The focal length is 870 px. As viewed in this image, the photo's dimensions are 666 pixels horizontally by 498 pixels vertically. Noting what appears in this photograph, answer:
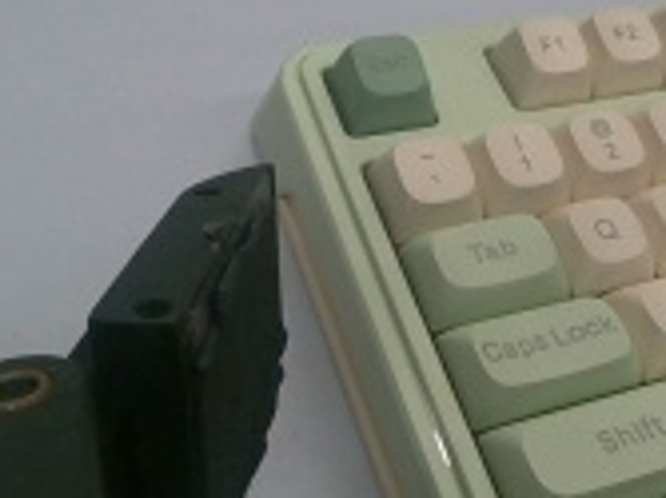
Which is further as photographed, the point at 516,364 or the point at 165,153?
the point at 165,153

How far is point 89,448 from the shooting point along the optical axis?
0.216 feet

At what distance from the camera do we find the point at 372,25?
0.243m

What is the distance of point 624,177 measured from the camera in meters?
0.165

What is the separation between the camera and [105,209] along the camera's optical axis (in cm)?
19.4

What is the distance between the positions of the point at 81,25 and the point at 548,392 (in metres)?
0.161

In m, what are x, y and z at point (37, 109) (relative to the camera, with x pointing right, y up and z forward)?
(-0.070, 0.033, 0.212)

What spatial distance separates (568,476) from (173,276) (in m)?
0.075

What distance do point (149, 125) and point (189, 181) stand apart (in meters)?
0.021

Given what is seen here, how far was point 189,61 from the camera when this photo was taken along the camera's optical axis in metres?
0.227

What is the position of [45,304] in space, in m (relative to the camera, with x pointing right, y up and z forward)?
(-0.056, -0.011, 0.178)

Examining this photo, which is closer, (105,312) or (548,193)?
(105,312)

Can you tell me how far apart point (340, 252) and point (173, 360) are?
3.52 inches

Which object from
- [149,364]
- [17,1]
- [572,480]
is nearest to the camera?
[149,364]

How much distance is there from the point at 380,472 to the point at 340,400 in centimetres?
1.8

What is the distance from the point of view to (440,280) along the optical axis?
0.483 ft

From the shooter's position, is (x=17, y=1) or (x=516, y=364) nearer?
(x=516, y=364)

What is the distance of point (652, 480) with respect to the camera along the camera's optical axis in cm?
12.9

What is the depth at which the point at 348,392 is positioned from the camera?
166 millimetres

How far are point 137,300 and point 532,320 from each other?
85 mm

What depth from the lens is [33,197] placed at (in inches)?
7.68

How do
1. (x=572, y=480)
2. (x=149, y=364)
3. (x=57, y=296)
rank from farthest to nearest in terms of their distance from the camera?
(x=57, y=296), (x=572, y=480), (x=149, y=364)

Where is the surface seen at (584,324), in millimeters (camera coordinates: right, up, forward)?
(43, -13, 144)
